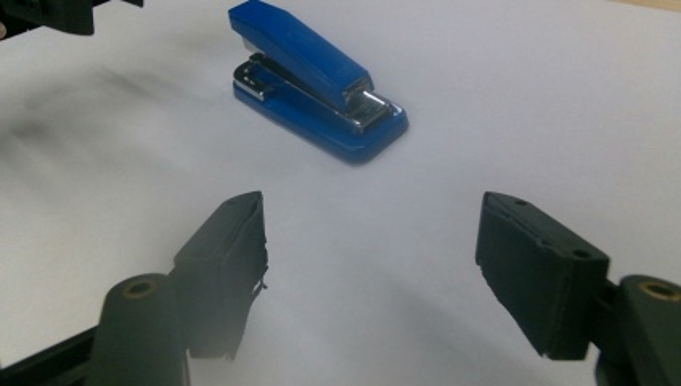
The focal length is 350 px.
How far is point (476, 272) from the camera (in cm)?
14.8
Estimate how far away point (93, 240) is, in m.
0.19
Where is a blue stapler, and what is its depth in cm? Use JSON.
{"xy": [301, 82], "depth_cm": 21.7}
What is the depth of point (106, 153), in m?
0.24
